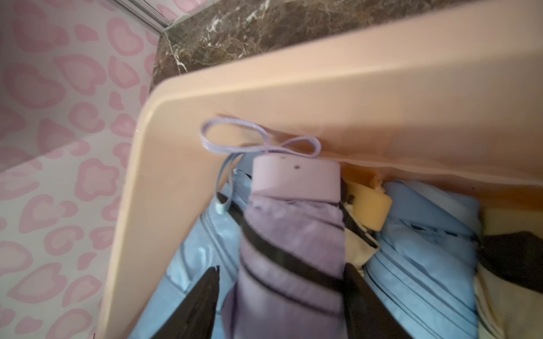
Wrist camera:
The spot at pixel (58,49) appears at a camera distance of 361 mm.
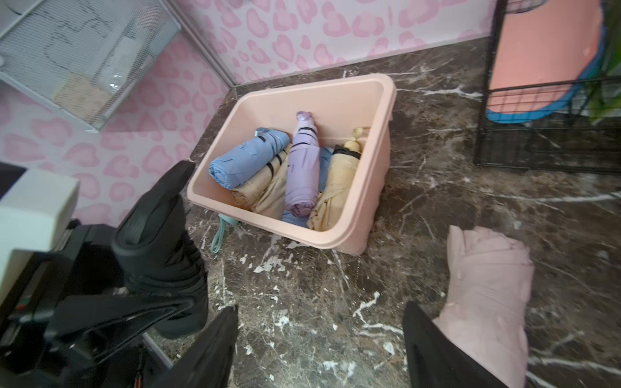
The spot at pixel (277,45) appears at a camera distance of 634 mm.
